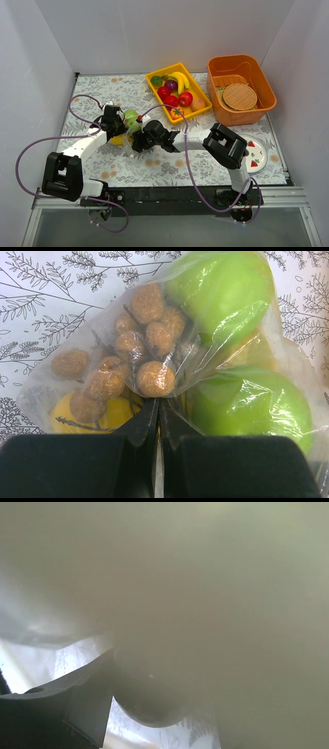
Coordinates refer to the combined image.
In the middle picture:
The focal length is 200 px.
Between the zip-top bag near x=187, y=361 and point x=28, y=431, which is further from where the shot was taken?
A: the zip-top bag near x=187, y=361
B: point x=28, y=431
Answer: B
Please tell me the depth of point x=142, y=324 as seen from the camera.
A: 130 mm
B: 196 mm
C: 296 mm
Answer: A
Where along the depth axis is point x=181, y=298, counting from the camera?
A: 129 mm
B: 223 mm
Answer: A
Need the farther of point x=76, y=387 and point x=208, y=415 from the camera.
A: point x=208, y=415
B: point x=76, y=387
Answer: B
What's the camera depth reading for point x=211, y=367?
A: 252 mm
B: 132 mm
C: 481 mm
Answer: B
How far is point x=266, y=287 from where the picture was taken?
A: 274 mm
B: 134 mm
Answer: B
What is the Euclidean distance between the zip-top bag near x=187, y=361 and point x=211, y=367?
Answer: 16 mm.
